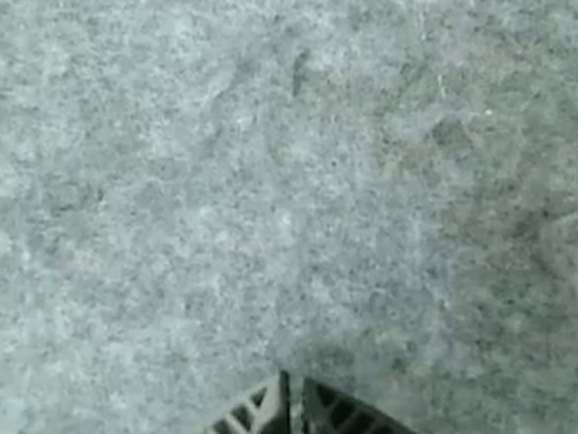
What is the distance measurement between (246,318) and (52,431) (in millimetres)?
40

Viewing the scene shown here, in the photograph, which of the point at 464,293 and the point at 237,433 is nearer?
the point at 237,433

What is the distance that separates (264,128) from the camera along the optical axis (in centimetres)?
15.5

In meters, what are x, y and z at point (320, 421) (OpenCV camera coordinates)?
(0.005, 0.032, 0.118)

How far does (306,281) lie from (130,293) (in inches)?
1.31

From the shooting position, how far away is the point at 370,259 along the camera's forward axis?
147mm

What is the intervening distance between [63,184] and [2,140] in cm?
1.5

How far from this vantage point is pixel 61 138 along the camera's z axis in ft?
0.506

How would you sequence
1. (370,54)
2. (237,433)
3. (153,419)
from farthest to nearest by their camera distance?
(370,54), (153,419), (237,433)

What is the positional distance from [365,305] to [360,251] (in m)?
0.011

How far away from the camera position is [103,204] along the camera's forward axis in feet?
0.493

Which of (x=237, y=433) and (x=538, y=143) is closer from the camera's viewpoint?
(x=237, y=433)

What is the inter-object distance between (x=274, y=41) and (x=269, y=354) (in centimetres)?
6.5

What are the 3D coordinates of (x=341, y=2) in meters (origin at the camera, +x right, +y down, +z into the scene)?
(0.011, -0.045, 0.163)

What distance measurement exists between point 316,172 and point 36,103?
2.23 inches

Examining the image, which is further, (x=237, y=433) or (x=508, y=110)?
(x=508, y=110)

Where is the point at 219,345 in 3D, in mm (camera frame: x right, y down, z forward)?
(-13, 24, 142)

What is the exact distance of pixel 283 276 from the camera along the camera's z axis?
0.480 ft

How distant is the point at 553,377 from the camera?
0.462 feet

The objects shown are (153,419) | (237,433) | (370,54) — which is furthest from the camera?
(370,54)

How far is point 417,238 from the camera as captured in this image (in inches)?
5.85

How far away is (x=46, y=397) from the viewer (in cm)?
14.0

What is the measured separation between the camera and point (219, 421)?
11.8 centimetres
